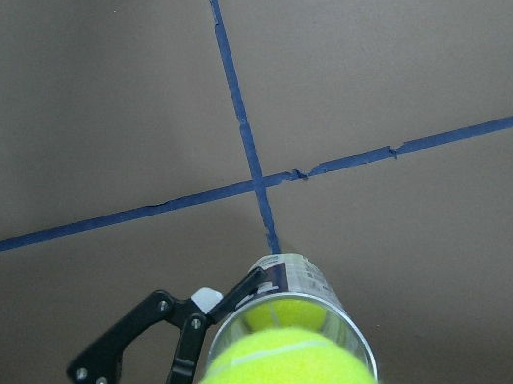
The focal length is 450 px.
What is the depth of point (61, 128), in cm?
44.1
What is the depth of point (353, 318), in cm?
40.4
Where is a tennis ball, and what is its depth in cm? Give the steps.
Location: (281, 369)
Opposite edges: (208, 369), (367, 369)
Span in the image = 367 - 208 = 159 px
Real span ≈ 5.6 cm
Depth = focal length × real span / span in the image = 450 × 5.6 / 159 = 15.8 cm
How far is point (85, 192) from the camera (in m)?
0.433
